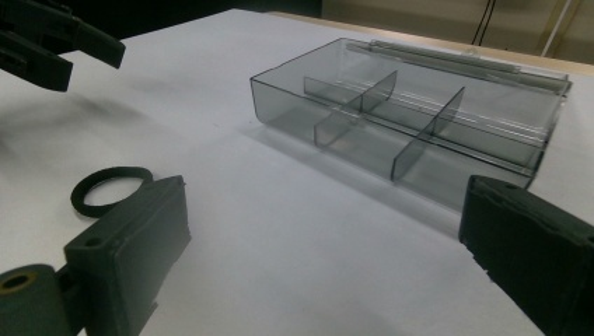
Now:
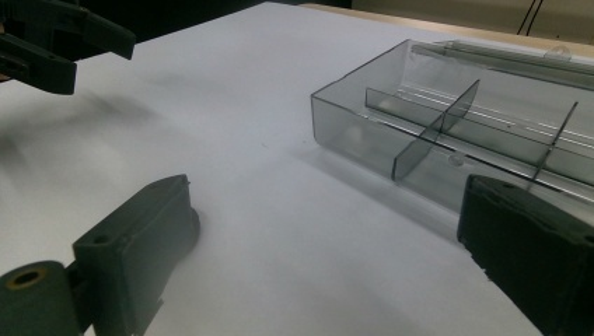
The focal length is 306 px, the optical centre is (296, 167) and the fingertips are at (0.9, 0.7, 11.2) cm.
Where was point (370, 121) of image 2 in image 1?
[304, 100]
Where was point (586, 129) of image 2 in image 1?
[475, 109]
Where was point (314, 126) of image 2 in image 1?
[255, 106]
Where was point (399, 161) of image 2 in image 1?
[320, 129]
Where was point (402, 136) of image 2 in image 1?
[326, 111]
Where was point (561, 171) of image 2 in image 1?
[455, 140]
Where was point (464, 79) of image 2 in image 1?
[386, 70]
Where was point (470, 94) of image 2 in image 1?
[387, 82]
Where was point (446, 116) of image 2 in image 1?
[364, 98]
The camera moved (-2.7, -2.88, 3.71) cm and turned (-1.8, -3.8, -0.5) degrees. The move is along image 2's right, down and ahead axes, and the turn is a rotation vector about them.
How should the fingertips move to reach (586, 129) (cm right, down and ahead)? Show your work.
In image 1: (475, 109)
Lens distortion: small
With the camera's turn undone = (475, 109) rotated by (1.8, 3.8, 0.5) degrees = (505, 98)
Shift in x = 505 − 586 = -81 px
Pixels from centre = 505 − 296 = 209 px
Depth = (focal length × move right − pixels from centre × move ahead) ÷ shift = (306 × (-2.7) − 209 × 3.71) ÷ (-81) = (-826.2 − 775.39) ÷ (-81) = -1601.59 ÷ (-81) = 19.8 cm
Right of the camera = (x − centre x) × depth ÷ focal length = (586 − 296) × 19.8 ÷ 306 = 18.8 cm
Down from the camera = (y − centre y) × depth ÷ focal length = (129 − 167) × 19.8 ÷ 306 = -2.5 cm
Offset = (right, down, depth) − fingertips = (18.8, -2.5, 19.8) − (0.9, 0.7, 11.2) = (17.9, -3.2, 8.6) cm
Between the fingers? no
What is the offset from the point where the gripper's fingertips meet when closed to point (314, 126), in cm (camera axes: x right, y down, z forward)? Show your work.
In image 1: (255, 106)
Lens distortion: small
With the camera's turn undone = (255, 106) rotated by (1.8, 3.8, 0.5) degrees = (276, 96)
Shift in x = 276 − 314 = -38 px
Pixels from centre = 276 − 296 = -20 px
Depth = (focal length × move right − pixels from centre × move ahead) ÷ shift = (306 × (-2.7) − (-20) × 3.71) ÷ (-38) = (-826.2 − (-74.2)) ÷ (-38) = -752 ÷ (-38) = 19.8 cm
Right of the camera = (x − centre x) × depth ÷ focal length = (314 − 296) × 19.8 ÷ 306 = 1.2 cm
Down from the camera = (y − centre y) × depth ÷ focal length = (126 − 167) × 19.8 ÷ 306 = -2.7 cm
Offset = (right, down, depth) − fingertips = (1.2, -2.7, 19.8) − (0.9, 0.7, 11.2) = (0.3, -3.4, 8.6) cm
Between the fingers? no
